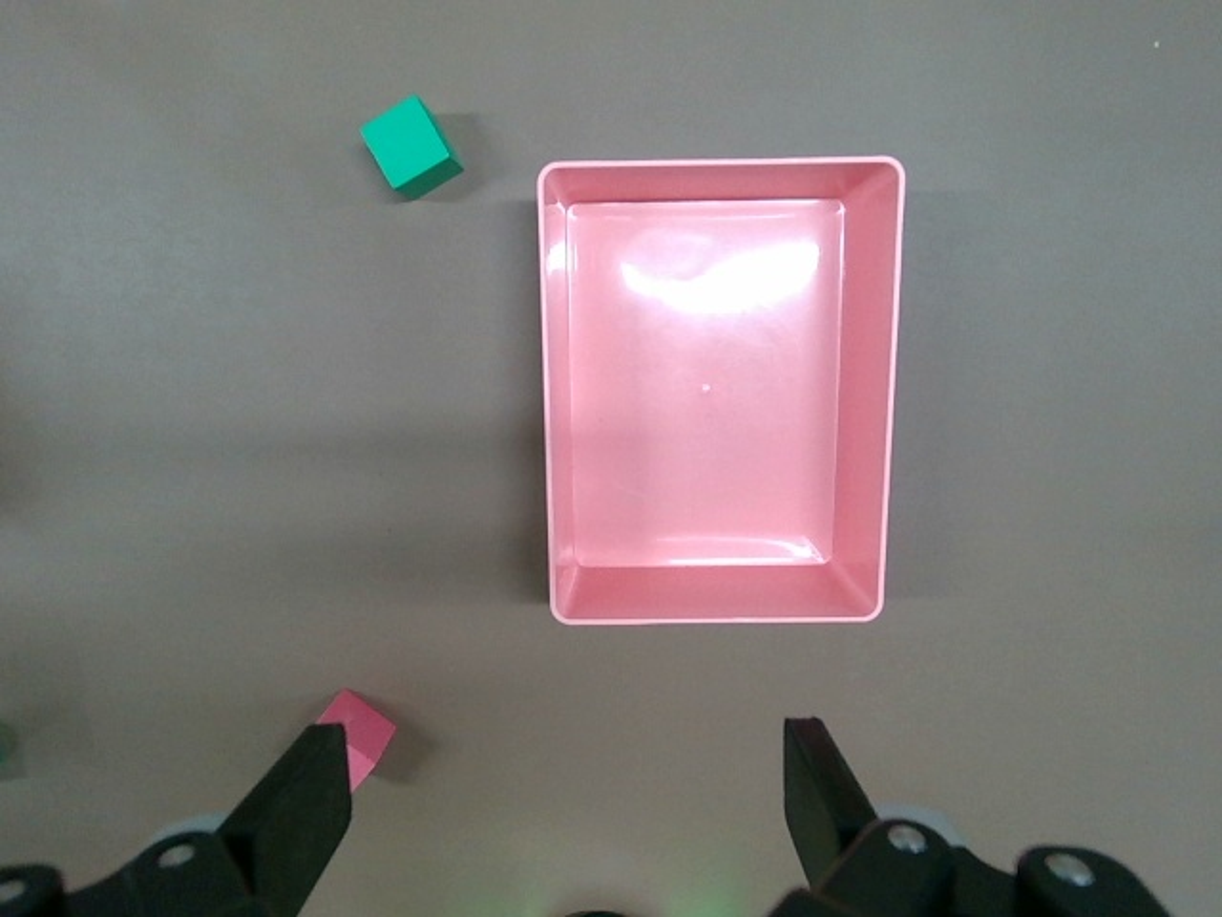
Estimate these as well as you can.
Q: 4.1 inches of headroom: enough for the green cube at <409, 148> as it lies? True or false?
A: True
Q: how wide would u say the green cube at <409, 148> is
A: 2.0 inches
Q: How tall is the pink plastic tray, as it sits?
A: 3.1 inches
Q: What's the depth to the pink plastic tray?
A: 23.4 inches
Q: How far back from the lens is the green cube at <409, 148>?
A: 20.8 inches
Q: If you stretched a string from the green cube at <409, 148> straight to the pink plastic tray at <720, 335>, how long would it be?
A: 10.7 inches
